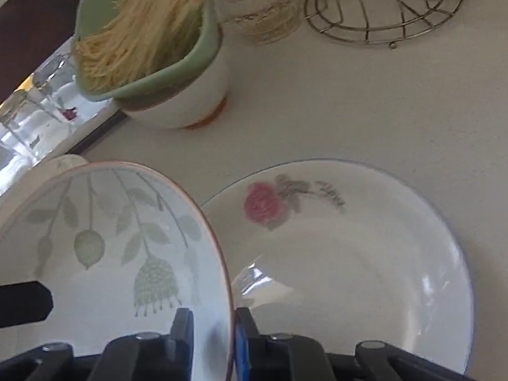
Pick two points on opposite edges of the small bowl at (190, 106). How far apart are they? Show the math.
Physical size ≈ 8.6 cm
Opposite edges: (143, 122), (228, 71)
Size in pixels = √((228 - 143)² + (122 - 71)²) = 99 px
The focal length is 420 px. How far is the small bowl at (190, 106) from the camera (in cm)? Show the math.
Distance = focal length · physical size / size in pixels = 420 · 8.6 / 99 = 36.5 cm
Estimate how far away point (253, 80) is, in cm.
38.1
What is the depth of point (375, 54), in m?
0.322
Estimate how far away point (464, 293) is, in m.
0.173
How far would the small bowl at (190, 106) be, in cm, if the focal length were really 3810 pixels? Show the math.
Distance = focal length · physical size / size in pixels = 3810 · 8.6 / 99 = 331.0 cm
